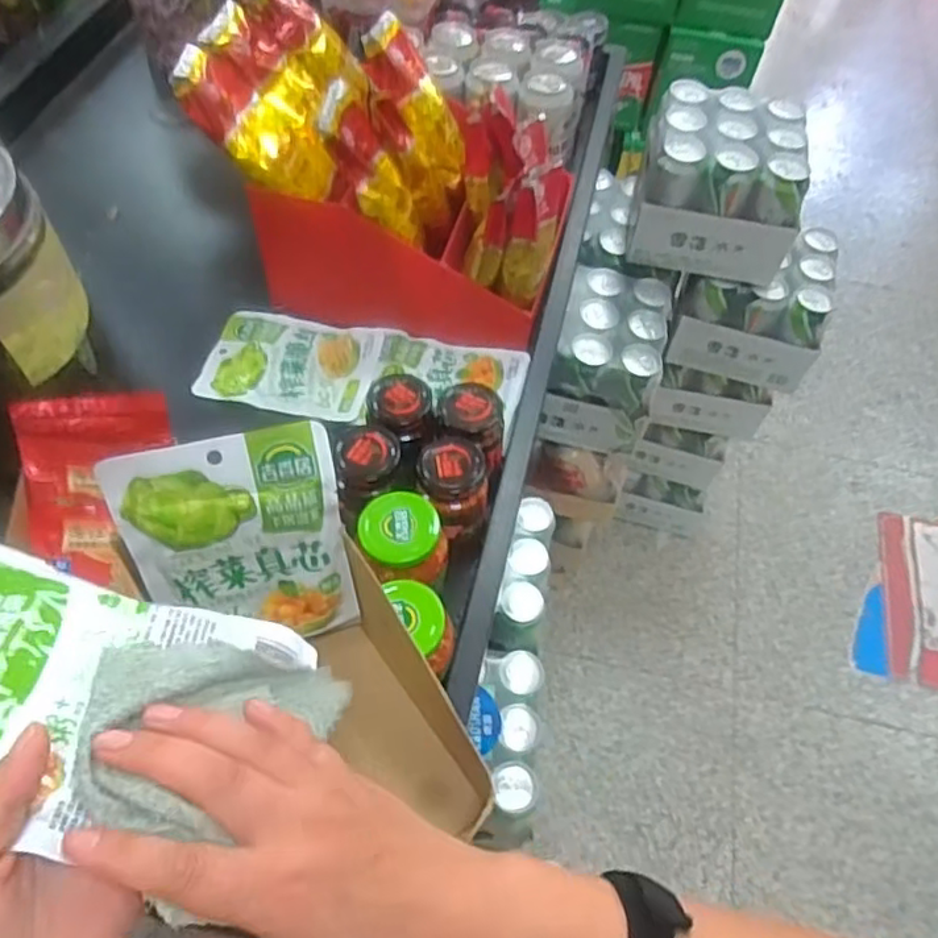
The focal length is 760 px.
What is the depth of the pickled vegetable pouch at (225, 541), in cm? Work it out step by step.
Opposite edges: (110, 517), (335, 472)
Physical size ≈ 14.8 cm
Size in pixels = √((335 - 110)² + (517 - 472)²) = 229 px
Depth = focal length × physical size / size in pixels = 760 × 14.8 / 229 = 49.1 cm
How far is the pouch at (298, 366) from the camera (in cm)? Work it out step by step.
Opposite edges: (209, 353), (374, 378)
Physical size ≈ 18.6 cm
Size in pixels = √((374 - 209)² + (378 - 353)²) = 167 px
Depth = focal length × physical size / size in pixels = 760 × 18.6 / 167 = 84.6 cm
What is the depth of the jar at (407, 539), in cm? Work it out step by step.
Opposite edges: (401, 490), (401, 579)
Physical size ≈ 7.4 cm
Size in pixels = 579 - 490 = 89 px
Depth = focal length × physical size / size in pixels = 760 × 7.4 / 89 = 63.2 cm
